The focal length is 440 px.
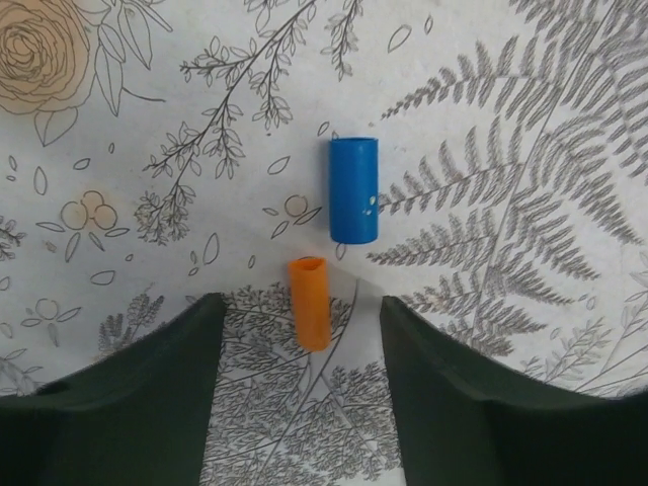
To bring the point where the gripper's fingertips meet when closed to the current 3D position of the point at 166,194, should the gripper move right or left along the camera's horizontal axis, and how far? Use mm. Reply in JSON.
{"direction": "left", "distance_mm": 43}

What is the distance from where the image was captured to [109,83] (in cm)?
12.7

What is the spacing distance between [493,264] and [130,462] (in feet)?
0.42

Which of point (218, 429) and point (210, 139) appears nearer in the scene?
point (210, 139)

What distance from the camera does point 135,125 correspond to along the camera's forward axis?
0.429 ft

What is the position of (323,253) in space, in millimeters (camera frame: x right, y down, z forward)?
(0, 4, 148)

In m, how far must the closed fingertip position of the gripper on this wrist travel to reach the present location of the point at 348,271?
0.02

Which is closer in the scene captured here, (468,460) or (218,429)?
(468,460)

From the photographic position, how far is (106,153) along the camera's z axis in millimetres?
133

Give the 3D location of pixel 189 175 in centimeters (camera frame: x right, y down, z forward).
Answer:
(-4.3, -2.1, 13.7)

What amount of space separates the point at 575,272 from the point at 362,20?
4.42 inches

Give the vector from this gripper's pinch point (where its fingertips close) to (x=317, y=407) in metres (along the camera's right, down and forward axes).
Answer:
(0.004, 0.043, 0.018)

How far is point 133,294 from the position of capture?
0.485 ft

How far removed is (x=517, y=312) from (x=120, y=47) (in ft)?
0.52

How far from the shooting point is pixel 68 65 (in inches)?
4.90

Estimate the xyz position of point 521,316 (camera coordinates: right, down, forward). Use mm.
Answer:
(72, 27, 160)

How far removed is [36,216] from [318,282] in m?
0.09

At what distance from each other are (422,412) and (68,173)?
0.407ft

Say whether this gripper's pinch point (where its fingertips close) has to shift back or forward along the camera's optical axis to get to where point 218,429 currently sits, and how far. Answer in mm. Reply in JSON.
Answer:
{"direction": "forward", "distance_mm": 19}

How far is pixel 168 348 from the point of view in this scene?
0.09 m

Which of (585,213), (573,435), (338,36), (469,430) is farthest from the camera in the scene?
(585,213)

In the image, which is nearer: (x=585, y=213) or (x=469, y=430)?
(x=469, y=430)

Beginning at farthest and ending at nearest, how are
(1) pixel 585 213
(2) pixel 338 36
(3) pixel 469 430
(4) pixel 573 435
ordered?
(1) pixel 585 213
(2) pixel 338 36
(3) pixel 469 430
(4) pixel 573 435

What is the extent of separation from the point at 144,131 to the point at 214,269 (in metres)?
0.05

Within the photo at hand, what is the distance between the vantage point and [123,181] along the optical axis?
0.14 m

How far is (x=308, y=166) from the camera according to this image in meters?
0.14

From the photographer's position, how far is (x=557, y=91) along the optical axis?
0.447ft
